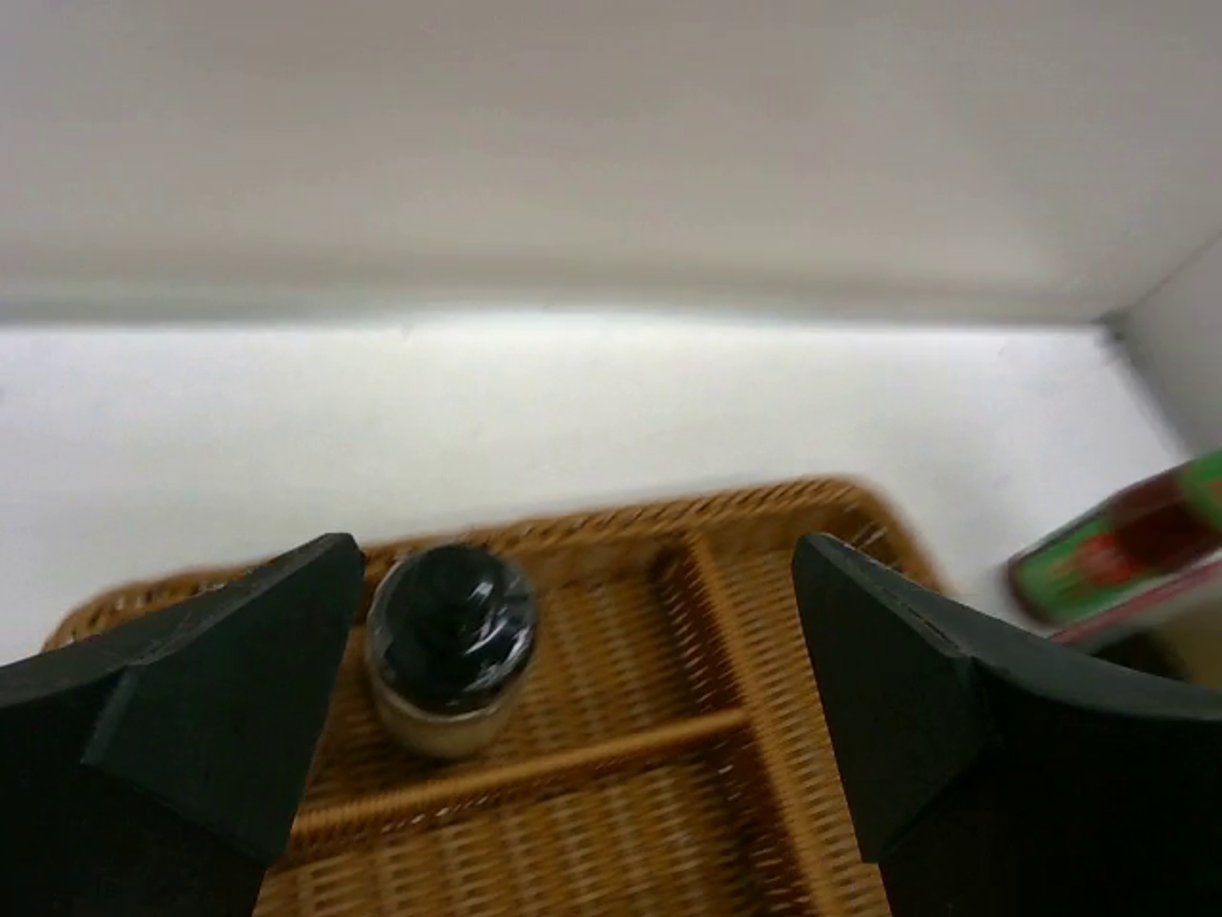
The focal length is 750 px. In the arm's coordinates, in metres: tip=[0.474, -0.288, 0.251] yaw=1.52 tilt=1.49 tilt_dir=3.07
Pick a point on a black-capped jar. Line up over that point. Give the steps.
Black-capped jar: pixel (451, 616)
Where the gripper would land: (461, 784)
Offset right in the image ≈ -0.017 m
Offset up in the image ≈ 0.031 m
Image right, in the arm's axes = (cos(yaw), sin(yaw)) = (cos(1.52), sin(1.52)) = (0.051, 0.999)
Image up, in the arm's axes = (-sin(yaw), cos(yaw)) = (-0.999, 0.051)
Move = offset right × image right + offset up × image up = -0.017 × (0.051, 0.999) + 0.031 × (-0.999, 0.051) = (-0.032, -0.015) m
Goal = tip + move = (0.474, -0.288) + (-0.032, -0.015) = (0.442, -0.303) m
Distance to move = √((-0.032)² + (-0.015)²) = 0.035 m
Lined up to begin with (within 0.02 m)? 0.035 ≥ 0.02, so no
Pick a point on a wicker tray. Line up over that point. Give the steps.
Wicker tray: pixel (659, 774)
Where the gripper would land: (461, 784)
Offset right in the image ≈ 0.093 m
Offset up in the image ≈ 0.010 m
Image right, in the arm's axes = (cos(yaw), sin(yaw)) = (cos(1.52), sin(1.52)) = (0.051, 0.999)
Image up, in the arm's axes = (-sin(yaw), cos(yaw)) = (-0.999, 0.051)
Move = offset right × image right + offset up × image up = 0.093 × (0.051, 0.999) + 0.010 × (-0.999, 0.051) = (-0.005, 0.093) m
Goal = tip + move = (0.474, -0.288) + (-0.005, 0.093) = (0.469, -0.195) m
Distance to move = √((-0.005)² + 0.093²) = 0.093 m
Lined up to begin with (within 0.02 m)? 0.093 ≥ 0.02, so no
